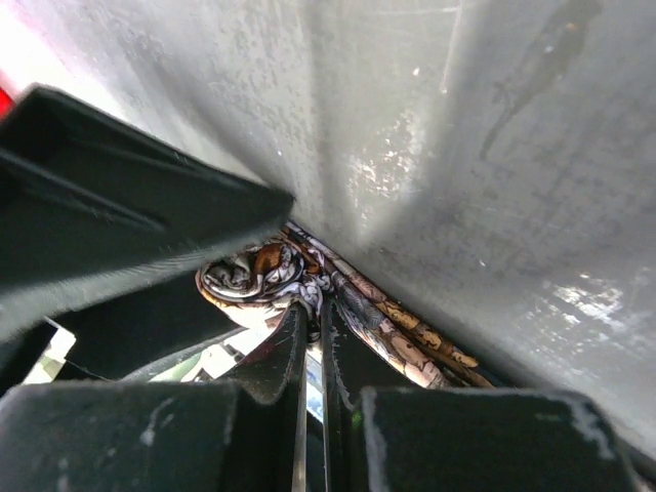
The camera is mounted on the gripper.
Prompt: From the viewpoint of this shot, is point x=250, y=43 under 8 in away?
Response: yes

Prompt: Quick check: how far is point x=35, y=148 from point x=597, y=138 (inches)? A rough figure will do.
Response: approx. 5 in

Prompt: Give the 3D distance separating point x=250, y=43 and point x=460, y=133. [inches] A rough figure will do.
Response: approx. 2 in

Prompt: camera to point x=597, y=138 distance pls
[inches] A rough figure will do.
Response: approx. 2 in

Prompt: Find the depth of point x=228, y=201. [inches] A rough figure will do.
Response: approx. 5 in

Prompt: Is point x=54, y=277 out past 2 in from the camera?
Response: yes

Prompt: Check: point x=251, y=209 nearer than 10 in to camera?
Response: yes

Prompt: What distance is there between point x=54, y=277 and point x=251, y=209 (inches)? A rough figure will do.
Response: approx. 2 in

